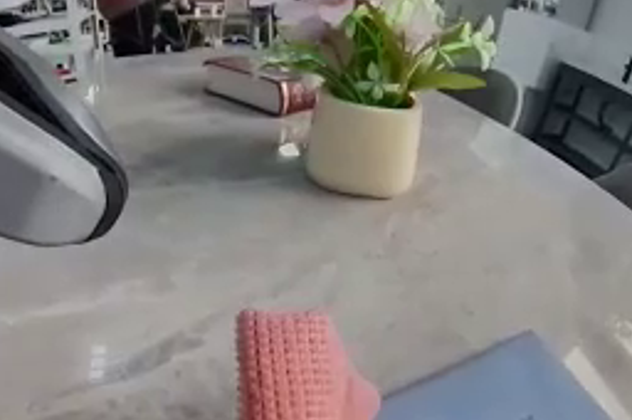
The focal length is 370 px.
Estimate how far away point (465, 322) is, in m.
0.220
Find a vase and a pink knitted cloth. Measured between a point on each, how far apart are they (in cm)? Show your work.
Vase: pixel (364, 151), depth ≈ 30.0 cm
Pink knitted cloth: pixel (307, 411), depth ≈ 7.9 cm
Difference across the image ≈ 14.0 cm
Depth difference = 30.0 − 7.9 = 22.1 cm
Total distance = √(difference across the image² + depth difference²) = √(14.0² + 22.1²) = 26.2 cm
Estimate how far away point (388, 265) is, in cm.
25.6
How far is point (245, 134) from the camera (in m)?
0.411
